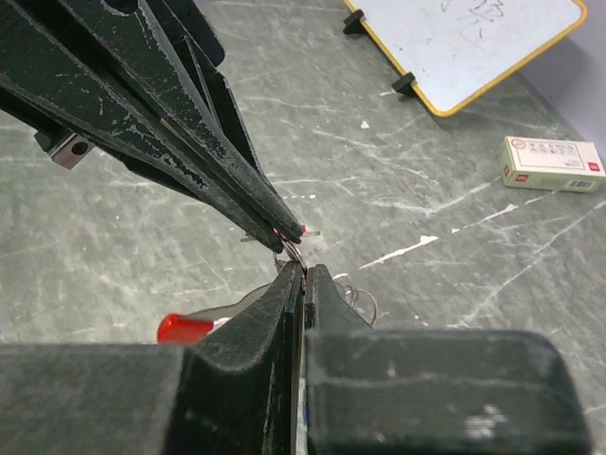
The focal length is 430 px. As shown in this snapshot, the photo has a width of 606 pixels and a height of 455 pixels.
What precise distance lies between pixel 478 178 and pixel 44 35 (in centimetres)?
49.5

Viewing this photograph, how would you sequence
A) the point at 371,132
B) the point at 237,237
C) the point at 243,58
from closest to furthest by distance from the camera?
the point at 237,237 < the point at 371,132 < the point at 243,58

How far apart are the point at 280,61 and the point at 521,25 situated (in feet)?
1.045

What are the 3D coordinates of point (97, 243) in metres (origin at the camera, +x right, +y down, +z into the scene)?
(-0.208, 0.016, 0.440)

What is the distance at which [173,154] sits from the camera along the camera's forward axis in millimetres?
118

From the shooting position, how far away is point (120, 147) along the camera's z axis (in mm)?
117

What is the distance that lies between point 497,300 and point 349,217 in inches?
7.00

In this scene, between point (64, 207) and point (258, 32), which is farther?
point (258, 32)

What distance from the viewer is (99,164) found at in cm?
49.1

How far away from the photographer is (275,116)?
21.48 inches

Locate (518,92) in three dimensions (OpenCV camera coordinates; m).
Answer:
(0.317, -0.200, 0.603)

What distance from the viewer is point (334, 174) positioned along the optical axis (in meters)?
0.503

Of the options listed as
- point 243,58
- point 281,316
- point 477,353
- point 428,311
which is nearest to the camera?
point 477,353

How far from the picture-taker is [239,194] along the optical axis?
0.417ft

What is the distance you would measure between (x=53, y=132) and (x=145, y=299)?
0.278m

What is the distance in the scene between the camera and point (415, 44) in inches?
22.40

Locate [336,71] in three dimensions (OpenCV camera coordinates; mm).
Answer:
(49, -223, 599)

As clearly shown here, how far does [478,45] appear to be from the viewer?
1.726 ft

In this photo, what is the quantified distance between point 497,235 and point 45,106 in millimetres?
463

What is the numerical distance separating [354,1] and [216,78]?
0.565 metres

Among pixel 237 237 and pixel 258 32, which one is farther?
pixel 258 32

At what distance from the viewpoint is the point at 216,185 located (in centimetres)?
12.4

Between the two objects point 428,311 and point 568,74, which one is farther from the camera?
point 568,74
